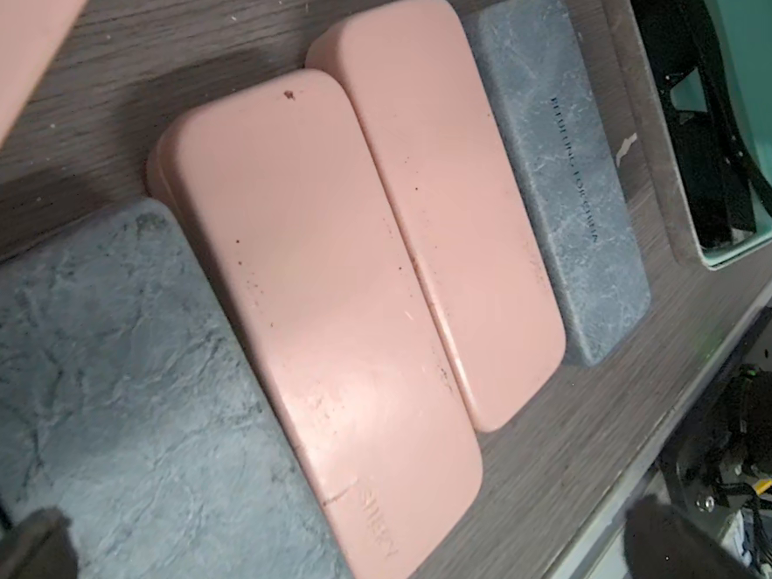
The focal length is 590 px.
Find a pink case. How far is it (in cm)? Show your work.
Position in the image: (260, 167)
Endpoints: (224, 98), (450, 527)
Apparent span = √((450 − 224)² + (527 − 98)²) = 485 px
Real span ≈ 15.9 cm
Distance = focal length × real span / apparent span = 590 × 15.9 / 485 = 19.3 cm
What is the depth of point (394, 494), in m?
0.197
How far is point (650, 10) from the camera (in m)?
0.282
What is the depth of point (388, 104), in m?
0.215
